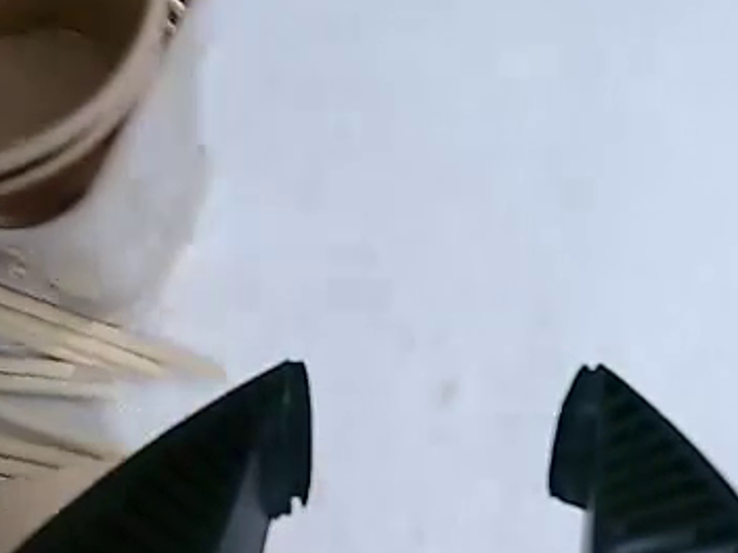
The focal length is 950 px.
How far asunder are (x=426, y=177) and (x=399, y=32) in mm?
55

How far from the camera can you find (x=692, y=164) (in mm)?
356

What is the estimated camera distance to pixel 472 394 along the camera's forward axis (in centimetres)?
33.0

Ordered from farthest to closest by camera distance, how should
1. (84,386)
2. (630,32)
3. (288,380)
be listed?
(630,32)
(84,386)
(288,380)

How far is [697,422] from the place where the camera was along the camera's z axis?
34.2 cm

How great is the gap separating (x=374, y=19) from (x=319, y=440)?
0.152m

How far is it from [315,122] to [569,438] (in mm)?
230

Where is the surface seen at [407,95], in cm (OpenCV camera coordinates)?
(1.4, -6.5, 34.2)

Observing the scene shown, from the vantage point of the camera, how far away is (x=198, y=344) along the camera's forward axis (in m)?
0.318

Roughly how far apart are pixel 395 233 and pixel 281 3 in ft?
0.304

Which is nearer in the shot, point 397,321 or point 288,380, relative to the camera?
point 288,380

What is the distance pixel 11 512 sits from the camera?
0.297 metres

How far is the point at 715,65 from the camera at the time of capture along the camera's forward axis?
36.4 centimetres

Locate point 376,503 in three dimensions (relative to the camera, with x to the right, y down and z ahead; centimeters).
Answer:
(0.2, 7.6, 32.0)

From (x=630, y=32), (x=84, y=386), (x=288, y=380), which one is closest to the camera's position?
(x=288, y=380)

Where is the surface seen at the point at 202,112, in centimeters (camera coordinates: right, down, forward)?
(-5.8, -5.7, 32.9)

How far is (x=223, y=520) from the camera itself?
10.3 cm

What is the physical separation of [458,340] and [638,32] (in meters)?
0.137

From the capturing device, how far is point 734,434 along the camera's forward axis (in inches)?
13.53

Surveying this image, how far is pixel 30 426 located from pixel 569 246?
19.4 cm

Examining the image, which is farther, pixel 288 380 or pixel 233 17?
pixel 233 17

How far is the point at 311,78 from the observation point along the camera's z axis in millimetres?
337
